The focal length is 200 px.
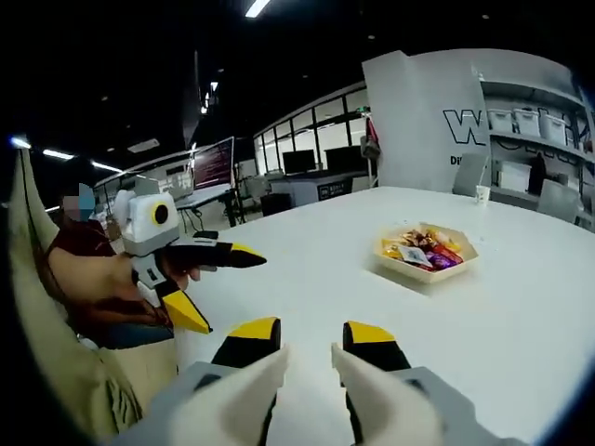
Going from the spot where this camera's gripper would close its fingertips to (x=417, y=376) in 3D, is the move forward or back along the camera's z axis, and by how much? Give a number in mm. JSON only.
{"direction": "back", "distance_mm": 80}

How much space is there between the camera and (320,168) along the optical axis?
4.318 meters

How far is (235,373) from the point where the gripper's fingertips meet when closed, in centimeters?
8.5

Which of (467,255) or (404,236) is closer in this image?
(467,255)

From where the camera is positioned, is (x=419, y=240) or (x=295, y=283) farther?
(x=419, y=240)

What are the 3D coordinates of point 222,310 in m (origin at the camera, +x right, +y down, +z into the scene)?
(-0.130, 0.119, 0.262)

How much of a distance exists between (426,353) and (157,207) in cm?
33.6

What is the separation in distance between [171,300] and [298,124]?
17.515 ft

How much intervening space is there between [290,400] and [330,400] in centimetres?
3.6

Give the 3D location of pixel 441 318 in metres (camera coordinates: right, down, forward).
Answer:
(0.167, 0.107, 0.188)

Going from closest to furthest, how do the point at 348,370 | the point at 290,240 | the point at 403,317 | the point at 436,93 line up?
the point at 348,370
the point at 403,317
the point at 290,240
the point at 436,93

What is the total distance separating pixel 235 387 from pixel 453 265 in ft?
1.090

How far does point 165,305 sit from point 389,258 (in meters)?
0.294

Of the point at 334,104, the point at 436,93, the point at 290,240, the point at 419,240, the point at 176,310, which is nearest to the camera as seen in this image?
the point at 176,310

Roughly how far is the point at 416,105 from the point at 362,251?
2.679m

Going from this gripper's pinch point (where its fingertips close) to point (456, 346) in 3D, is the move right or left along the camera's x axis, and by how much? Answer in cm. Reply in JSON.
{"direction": "right", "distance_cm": 15.2}

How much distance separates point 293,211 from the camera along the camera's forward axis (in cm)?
79.1

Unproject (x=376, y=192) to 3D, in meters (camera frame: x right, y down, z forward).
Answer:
(0.364, -0.213, 0.982)

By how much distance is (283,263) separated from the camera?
0.388 meters

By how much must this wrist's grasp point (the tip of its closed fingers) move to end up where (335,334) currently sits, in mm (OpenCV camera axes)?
(20, 63, 77)

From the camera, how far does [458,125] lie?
1.665m

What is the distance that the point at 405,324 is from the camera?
196 mm

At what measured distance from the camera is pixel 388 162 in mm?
2516

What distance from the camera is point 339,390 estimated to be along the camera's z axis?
0.443ft

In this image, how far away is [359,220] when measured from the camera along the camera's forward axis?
581 millimetres

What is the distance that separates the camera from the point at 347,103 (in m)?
3.338
